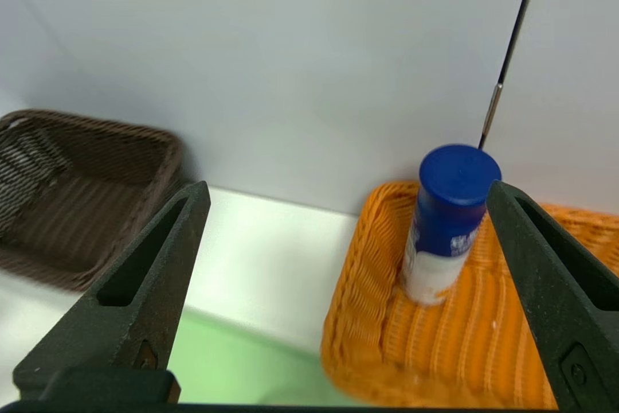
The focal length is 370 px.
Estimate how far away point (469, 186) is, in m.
0.238
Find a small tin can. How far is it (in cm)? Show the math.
Position in the image: (458, 171)
Edge pixels: (414, 211), (474, 237)
Size in the image = √((474 - 414)² + (237 - 211)²) = 65 px
True size ≈ 4.6 cm
Distance = focal length · true size / size in the image = 370 · 4.6 / 65 = 26.2 cm
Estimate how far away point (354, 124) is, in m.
0.338
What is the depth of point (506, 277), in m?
0.376
